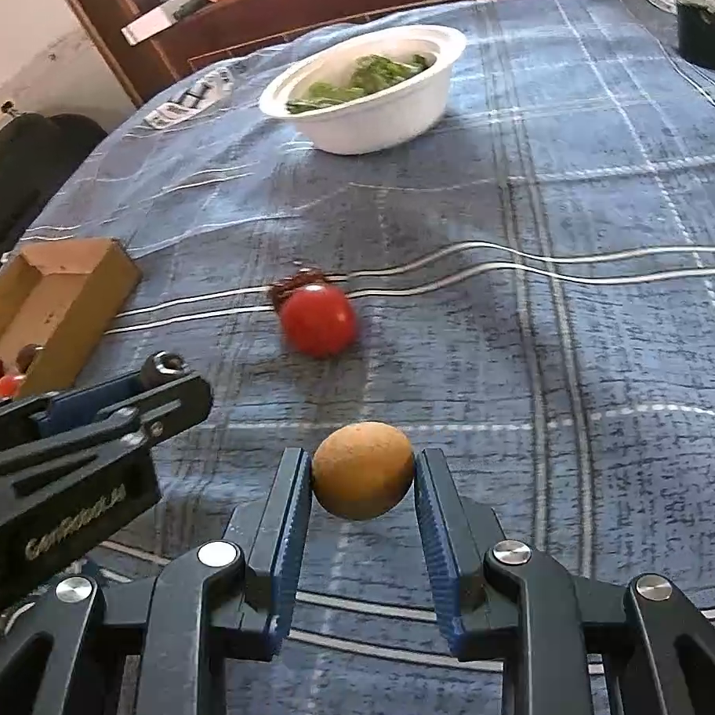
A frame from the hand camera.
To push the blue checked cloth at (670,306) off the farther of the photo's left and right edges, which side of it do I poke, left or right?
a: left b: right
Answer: b: right
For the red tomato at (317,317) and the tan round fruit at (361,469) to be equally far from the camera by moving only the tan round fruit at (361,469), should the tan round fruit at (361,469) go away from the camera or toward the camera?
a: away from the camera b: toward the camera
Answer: a: away from the camera
